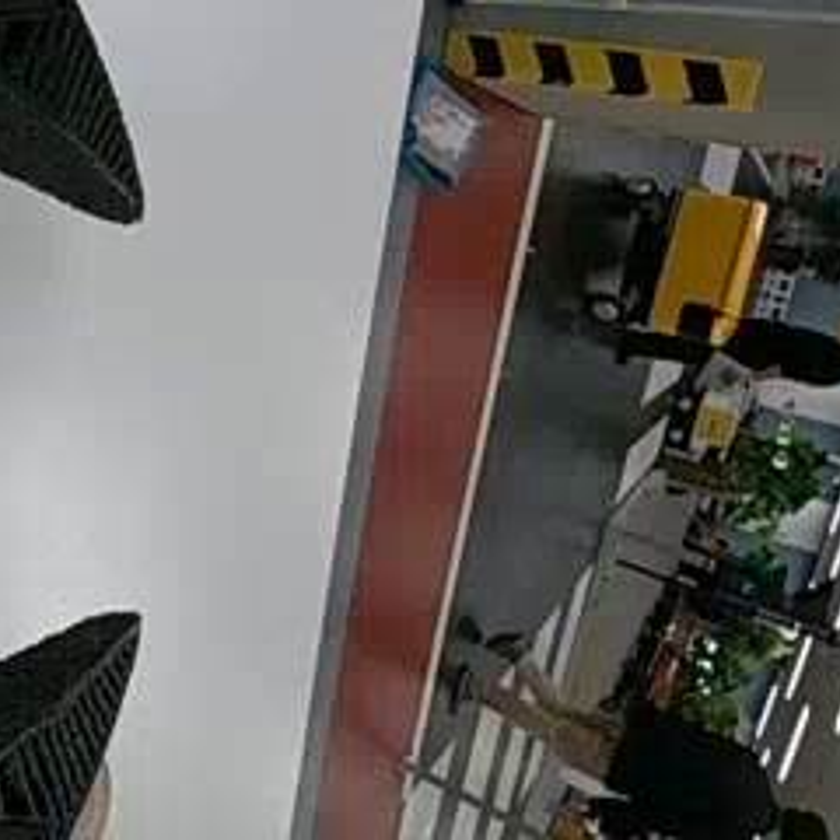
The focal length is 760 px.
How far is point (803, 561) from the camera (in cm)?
920.5
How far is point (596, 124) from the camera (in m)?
2.504
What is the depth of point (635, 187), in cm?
385.1
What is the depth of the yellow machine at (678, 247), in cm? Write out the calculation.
True size ≈ 70.1 cm
Edges: (660, 329), (691, 189)
Size in pixels = √((691 − 660)² + (329 − 189)²) = 143 px
Depth = focal length × true size / size in pixels = 760 × 70.1 / 143 = 372.6 cm
